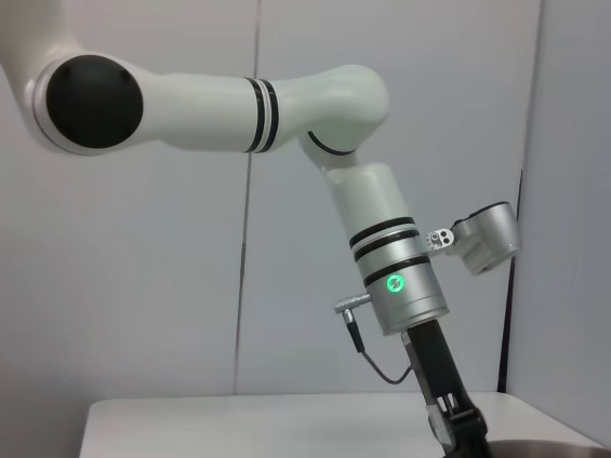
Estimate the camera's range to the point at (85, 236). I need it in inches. 32.0 inches
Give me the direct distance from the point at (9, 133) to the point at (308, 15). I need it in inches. 15.4 inches
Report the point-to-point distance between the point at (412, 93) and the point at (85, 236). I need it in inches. 18.5 inches
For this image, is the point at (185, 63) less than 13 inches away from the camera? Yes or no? no
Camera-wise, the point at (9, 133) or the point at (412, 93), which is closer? the point at (9, 133)
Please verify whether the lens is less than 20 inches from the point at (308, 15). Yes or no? no
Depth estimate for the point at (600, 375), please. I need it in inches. 31.3 inches
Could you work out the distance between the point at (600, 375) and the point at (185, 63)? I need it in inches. 25.2 inches
